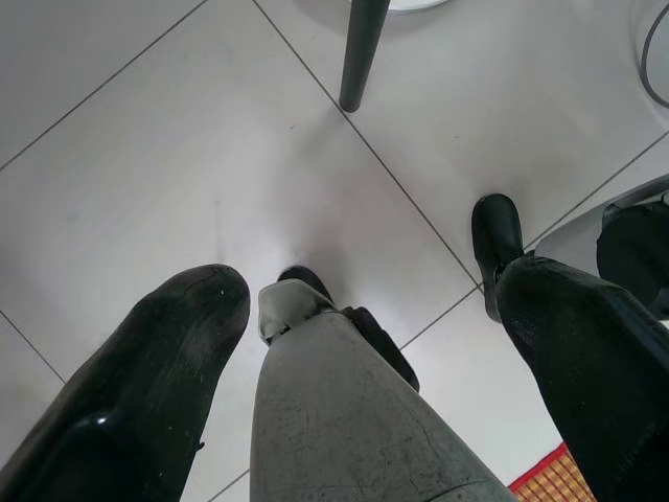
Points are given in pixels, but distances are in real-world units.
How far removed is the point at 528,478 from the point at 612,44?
2.225 feet

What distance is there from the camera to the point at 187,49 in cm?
60.4

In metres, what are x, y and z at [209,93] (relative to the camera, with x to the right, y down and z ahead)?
(-0.186, -0.224, 0.608)

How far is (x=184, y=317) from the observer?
0.07 meters

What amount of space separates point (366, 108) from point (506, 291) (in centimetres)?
56.4

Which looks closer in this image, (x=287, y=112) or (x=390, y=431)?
(x=390, y=431)

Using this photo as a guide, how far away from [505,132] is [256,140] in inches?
14.42

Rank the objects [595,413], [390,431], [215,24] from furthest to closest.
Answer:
[215,24] → [390,431] → [595,413]

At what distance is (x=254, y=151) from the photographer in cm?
61.5

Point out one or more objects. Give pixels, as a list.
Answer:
- tiled floor [157,157]

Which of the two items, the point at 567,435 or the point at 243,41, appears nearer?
the point at 567,435

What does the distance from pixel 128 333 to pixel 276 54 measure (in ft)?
2.03

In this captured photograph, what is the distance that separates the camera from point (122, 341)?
0.07 metres

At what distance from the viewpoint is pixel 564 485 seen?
0.67 metres

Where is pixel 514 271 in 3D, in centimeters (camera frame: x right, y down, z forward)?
(4.1, 0.5, 9.7)

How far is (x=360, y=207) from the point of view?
63.1 cm

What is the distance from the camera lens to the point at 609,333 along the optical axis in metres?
0.07

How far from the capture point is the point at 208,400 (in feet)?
0.28
